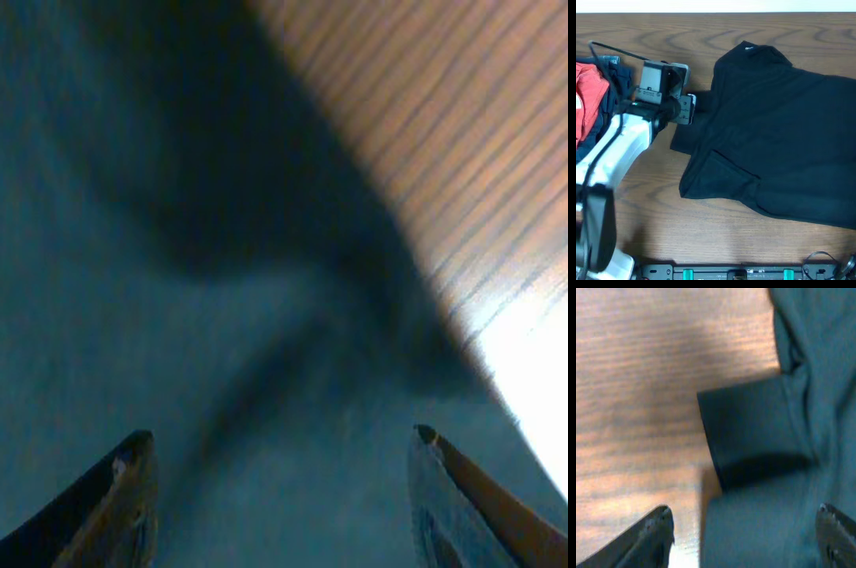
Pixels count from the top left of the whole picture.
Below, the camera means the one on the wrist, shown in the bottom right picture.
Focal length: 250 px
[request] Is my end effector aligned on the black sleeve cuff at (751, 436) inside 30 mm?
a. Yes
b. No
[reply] a. Yes
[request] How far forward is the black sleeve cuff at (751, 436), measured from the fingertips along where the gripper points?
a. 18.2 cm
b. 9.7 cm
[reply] b. 9.7 cm
